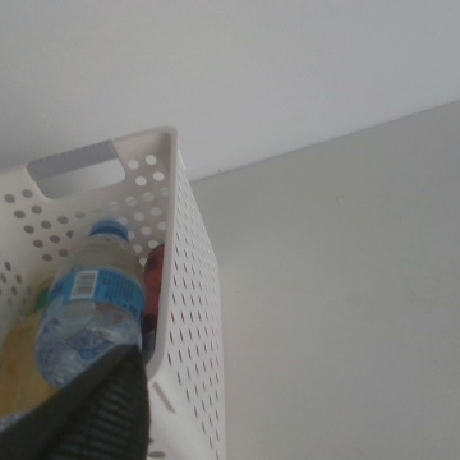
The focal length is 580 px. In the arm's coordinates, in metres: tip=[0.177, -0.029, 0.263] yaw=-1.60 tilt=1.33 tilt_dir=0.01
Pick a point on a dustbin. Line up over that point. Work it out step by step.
Dustbin: pixel (189, 294)
Where the gripper would land: below the picture
Gap right in the picture ≈ -0.113 m
Gap up in the picture ≈ 0.205 m
Picture right, in the arm's axes = (cos(yaw), sin(yaw)) = (cos(-1.60), sin(-1.60)) = (-0.029, -1.000)
Picture up, in the arm's axes = (-sin(yaw), cos(yaw)) = (1.000, -0.029)
Move = gap right × picture right + gap up × picture up = -0.113 × (-0.029, -1.000) + 0.205 × (1.000, -0.029) = (0.208, 0.107) m
Target = tip + move = (0.177, -0.029) + (0.208, 0.107) = (0.385, 0.078) m
Distance to move = √(0.208² + 0.107²) = 0.234 m
Lined up already (within 0.02 m)? 0.234 ≥ 0.02, so no
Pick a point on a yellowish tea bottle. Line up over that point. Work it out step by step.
Yellowish tea bottle: pixel (21, 376)
Where the gripper would land: below the picture
Gap right in the picture ≈ -0.266 m
Gap up in the picture ≈ 0.215 m
Picture right, in the arm's axes = (cos(yaw), sin(yaw)) = (cos(-1.60), sin(-1.60)) = (-0.029, -1.000)
Picture up, in the arm's axes = (-sin(yaw), cos(yaw)) = (1.000, -0.029)
Move = gap right × picture right + gap up × picture up = -0.266 × (-0.029, -1.000) + 0.215 × (1.000, -0.029) = (0.223, 0.260) m
Target = tip + move = (0.177, -0.029) + (0.223, 0.260) = (0.400, 0.231) m
Distance to move = √(0.223² + 0.260²) = 0.343 m
Lined up already (within 0.02 m)? 0.343 ≥ 0.02, so no
